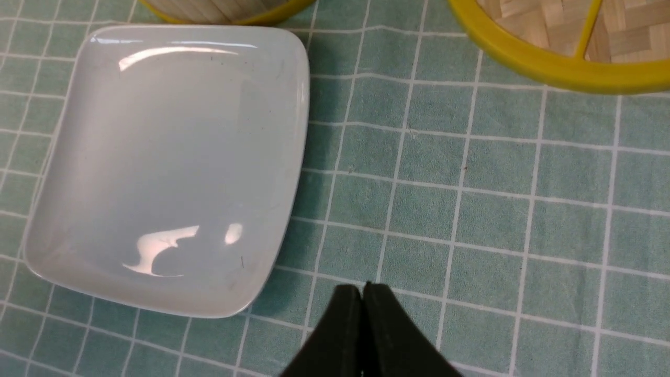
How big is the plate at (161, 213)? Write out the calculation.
Actual size ≈ 23.7 cm
Edge pixels: (137, 306), (207, 26)
Size in pixels = sqrt((207 - 137)^2 + (306 - 26)^2) = 289 px
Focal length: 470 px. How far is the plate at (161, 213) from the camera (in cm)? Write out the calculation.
Depth = focal length * actual size / size in pixels = 470 * 23.7 / 289 = 38.5 cm
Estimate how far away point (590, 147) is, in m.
0.321
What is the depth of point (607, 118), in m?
0.321
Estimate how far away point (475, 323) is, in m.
0.319
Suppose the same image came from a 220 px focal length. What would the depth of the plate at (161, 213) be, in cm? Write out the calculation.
Depth = focal length * actual size / size in pixels = 220 * 23.7 / 289 = 18.0 cm
